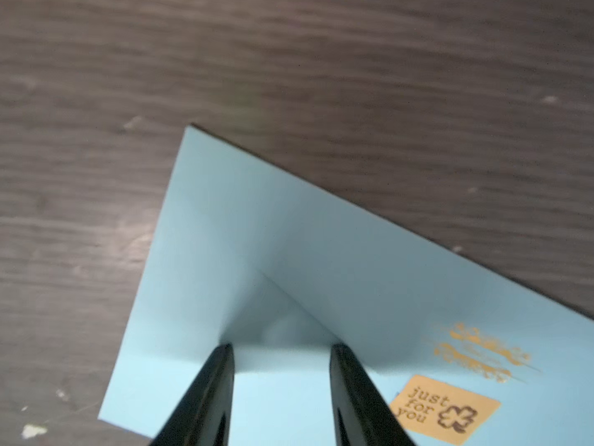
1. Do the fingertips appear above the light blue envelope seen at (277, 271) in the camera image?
no
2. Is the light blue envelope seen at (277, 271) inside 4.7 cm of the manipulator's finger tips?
yes
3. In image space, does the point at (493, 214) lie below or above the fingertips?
above
